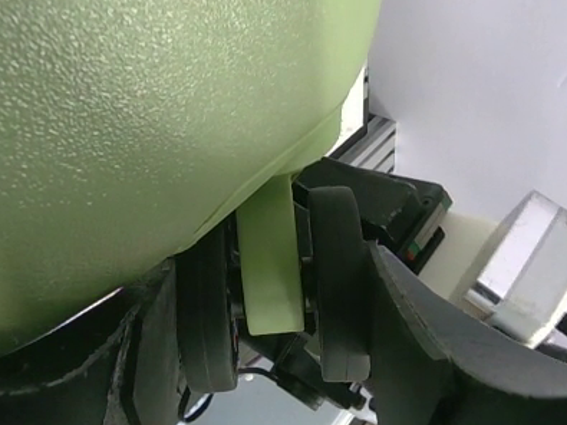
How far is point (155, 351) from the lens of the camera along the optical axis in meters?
0.099

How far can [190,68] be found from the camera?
86mm

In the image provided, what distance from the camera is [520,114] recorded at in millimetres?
606

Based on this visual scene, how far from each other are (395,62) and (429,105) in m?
0.067

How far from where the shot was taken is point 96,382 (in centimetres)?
6.8

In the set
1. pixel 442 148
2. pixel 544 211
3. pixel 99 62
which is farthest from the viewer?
pixel 442 148

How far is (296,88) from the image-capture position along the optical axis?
4.35 inches

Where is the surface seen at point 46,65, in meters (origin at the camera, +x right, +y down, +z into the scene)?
(-0.030, -0.019, 0.070)

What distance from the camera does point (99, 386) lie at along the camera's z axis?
0.070 m

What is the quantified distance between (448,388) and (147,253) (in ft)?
0.178

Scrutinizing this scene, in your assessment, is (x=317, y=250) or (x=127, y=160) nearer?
(x=127, y=160)

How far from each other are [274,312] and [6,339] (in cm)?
6.2

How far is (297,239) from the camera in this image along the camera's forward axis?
0.450ft

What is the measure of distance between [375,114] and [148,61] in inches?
26.49

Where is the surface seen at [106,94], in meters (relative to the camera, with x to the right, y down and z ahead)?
(-0.025, -0.017, 0.078)

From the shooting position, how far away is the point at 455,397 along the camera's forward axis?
0.066 m

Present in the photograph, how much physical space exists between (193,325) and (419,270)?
109mm

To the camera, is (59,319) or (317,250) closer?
(59,319)

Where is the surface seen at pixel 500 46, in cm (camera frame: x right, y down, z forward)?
(22.5, -17.2, 57.3)

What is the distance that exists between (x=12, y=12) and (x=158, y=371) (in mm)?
65

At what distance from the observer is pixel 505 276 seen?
0.162 metres

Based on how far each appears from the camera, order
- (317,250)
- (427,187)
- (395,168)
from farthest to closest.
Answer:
1. (395,168)
2. (427,187)
3. (317,250)

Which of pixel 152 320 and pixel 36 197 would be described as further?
pixel 152 320
